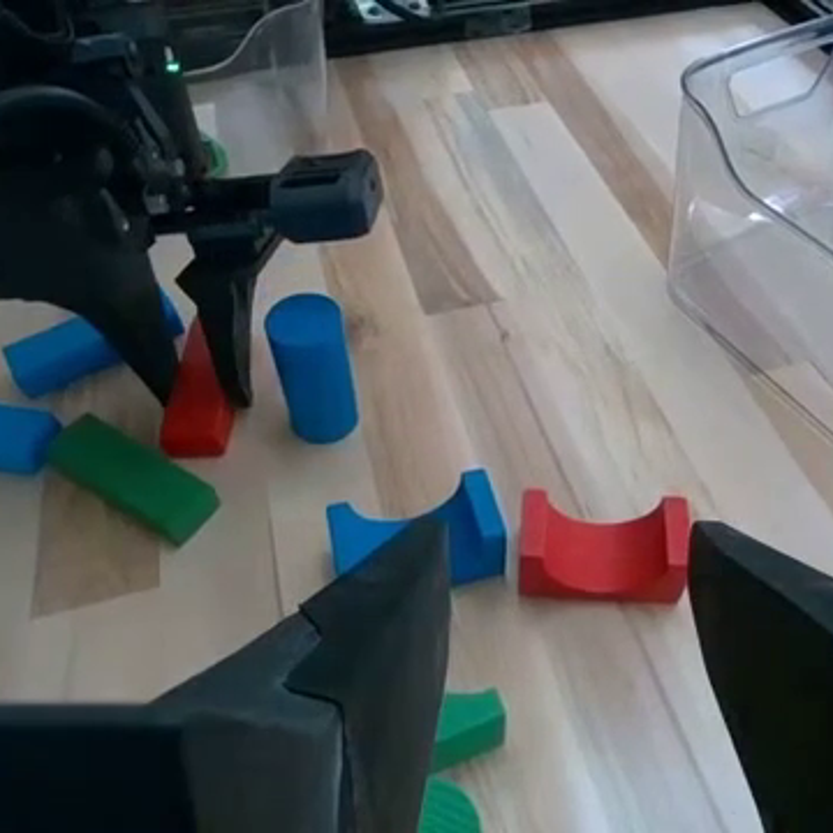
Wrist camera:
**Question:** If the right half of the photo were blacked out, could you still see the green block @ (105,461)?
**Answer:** yes

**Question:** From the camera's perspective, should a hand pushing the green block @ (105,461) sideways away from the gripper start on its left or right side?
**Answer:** right

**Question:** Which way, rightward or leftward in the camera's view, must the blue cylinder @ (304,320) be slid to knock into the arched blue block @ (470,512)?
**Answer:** rightward

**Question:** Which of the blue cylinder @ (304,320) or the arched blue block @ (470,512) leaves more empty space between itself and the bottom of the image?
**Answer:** the blue cylinder

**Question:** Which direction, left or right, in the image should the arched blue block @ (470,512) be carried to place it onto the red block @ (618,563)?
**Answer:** right

